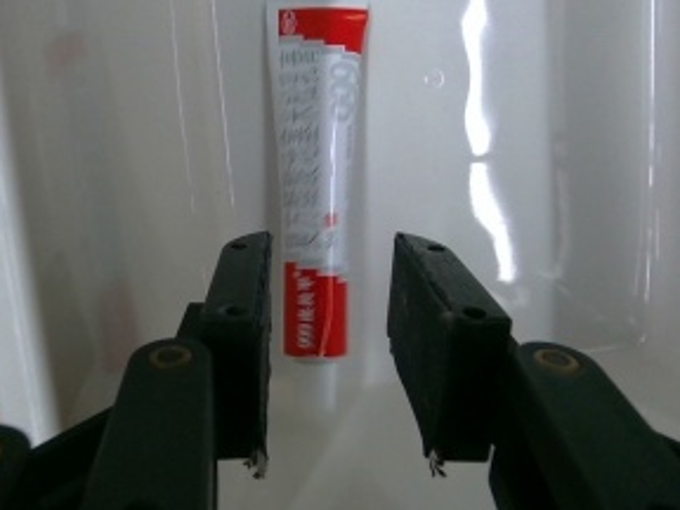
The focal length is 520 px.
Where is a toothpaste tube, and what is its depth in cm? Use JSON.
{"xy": [312, 29], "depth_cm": 17.2}
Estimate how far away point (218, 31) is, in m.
0.182
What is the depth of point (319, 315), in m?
0.183
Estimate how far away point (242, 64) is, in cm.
18.2
